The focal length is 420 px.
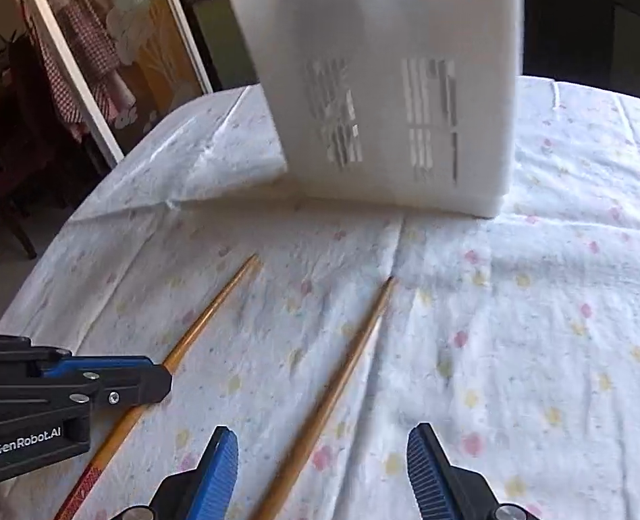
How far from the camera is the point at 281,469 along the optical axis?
151 mm

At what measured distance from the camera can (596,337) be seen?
0.16 metres

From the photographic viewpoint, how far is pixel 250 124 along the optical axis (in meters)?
0.39

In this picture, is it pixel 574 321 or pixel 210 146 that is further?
pixel 210 146

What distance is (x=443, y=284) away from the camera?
200 millimetres

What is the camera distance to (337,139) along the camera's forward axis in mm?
230

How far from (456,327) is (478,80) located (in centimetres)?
11.7

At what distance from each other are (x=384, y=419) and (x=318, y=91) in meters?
0.17

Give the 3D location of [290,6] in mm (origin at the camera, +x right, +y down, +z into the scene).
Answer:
(-14, -125, 176)

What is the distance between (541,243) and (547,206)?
0.04 metres

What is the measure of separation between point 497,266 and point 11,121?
7.200 feet

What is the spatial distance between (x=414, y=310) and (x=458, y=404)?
0.171ft

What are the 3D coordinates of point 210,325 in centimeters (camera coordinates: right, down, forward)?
(-5.8, 3.4, 21.4)

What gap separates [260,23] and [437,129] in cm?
10.5

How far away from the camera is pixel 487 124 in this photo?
0.19 metres

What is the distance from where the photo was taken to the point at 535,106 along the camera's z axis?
0.33 metres

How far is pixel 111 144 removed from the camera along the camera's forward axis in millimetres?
1037

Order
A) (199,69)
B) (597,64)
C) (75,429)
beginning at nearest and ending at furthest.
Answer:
(75,429), (597,64), (199,69)

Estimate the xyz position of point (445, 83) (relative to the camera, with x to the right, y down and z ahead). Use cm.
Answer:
(5.8, -8.6, 18.0)

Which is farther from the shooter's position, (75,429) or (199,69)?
(199,69)

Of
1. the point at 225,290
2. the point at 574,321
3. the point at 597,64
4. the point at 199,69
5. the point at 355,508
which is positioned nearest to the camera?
the point at 355,508

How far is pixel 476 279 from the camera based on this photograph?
19.8 centimetres

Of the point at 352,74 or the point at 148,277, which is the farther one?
the point at 148,277
